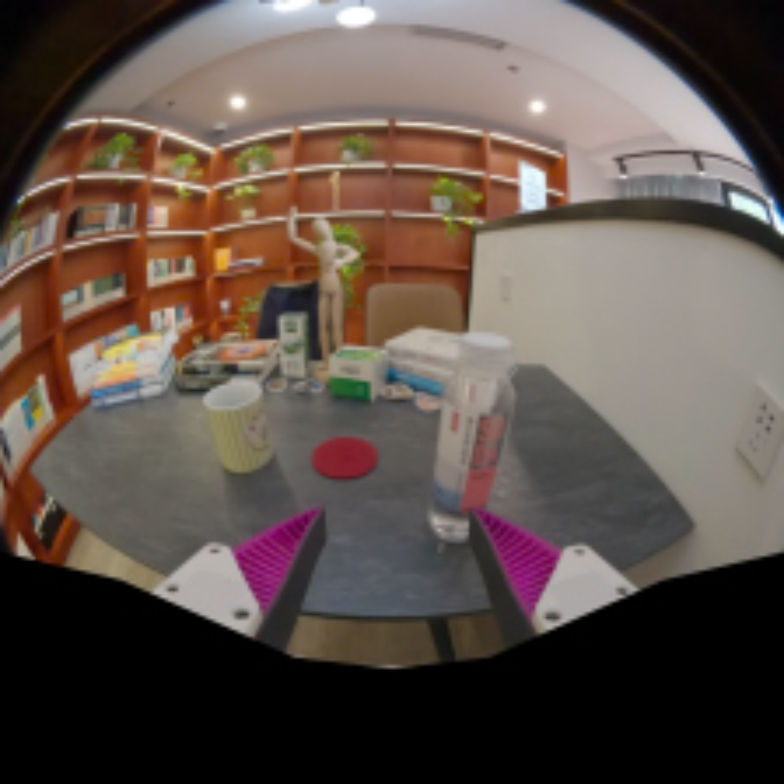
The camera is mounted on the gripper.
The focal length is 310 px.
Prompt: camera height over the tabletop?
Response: It's 0.247 m up.

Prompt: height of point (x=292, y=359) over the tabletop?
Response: It's 0.040 m up.

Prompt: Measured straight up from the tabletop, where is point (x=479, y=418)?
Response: Its height is 0.143 m.

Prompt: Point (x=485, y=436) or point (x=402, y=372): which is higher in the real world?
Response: Point (x=485, y=436) is higher.

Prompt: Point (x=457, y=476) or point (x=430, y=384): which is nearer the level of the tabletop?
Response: Point (x=430, y=384) is lower.

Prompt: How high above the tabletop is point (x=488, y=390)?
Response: Its height is 0.162 m.

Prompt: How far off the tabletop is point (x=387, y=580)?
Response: Its height is 0.000 m.

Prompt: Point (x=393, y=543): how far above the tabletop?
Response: It's 0.000 m up.

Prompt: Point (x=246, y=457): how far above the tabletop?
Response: Its height is 0.023 m.

